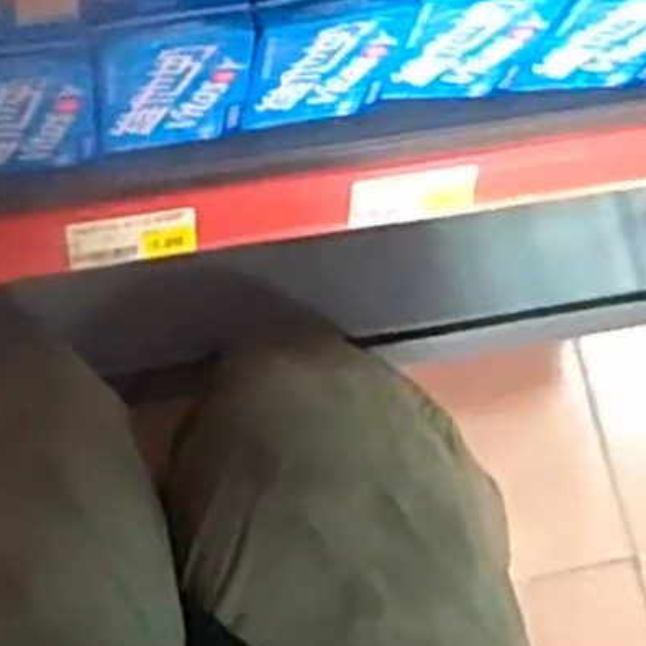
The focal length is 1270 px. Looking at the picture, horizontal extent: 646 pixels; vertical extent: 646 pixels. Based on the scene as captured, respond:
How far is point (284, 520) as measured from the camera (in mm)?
683

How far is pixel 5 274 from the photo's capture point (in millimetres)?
605

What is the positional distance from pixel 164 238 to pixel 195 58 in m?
0.117

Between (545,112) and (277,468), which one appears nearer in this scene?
(545,112)

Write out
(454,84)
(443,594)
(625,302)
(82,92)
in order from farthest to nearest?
1. (625,302)
2. (443,594)
3. (454,84)
4. (82,92)

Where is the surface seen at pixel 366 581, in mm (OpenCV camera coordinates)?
(20, 128, 656)

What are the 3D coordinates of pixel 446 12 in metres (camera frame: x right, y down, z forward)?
(0.051, -0.129, 0.521)

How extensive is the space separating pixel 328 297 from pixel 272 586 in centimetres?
32.6

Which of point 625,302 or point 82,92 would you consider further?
point 625,302

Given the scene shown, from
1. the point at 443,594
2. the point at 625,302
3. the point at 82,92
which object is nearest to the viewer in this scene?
the point at 82,92

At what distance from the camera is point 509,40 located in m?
0.549

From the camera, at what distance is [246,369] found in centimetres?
75.8

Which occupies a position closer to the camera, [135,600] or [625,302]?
[135,600]

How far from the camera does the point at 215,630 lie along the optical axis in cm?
67.8

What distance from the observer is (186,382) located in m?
0.842

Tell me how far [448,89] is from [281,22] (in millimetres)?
124

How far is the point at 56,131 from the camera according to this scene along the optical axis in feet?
1.730

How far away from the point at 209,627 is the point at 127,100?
30.0 centimetres

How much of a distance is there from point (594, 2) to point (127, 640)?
378 mm

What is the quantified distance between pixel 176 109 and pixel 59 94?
0.194 feet

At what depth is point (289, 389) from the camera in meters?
0.740

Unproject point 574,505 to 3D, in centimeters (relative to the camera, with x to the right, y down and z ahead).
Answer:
(19.7, 14.2, 104.6)

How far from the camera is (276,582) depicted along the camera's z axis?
0.670 metres
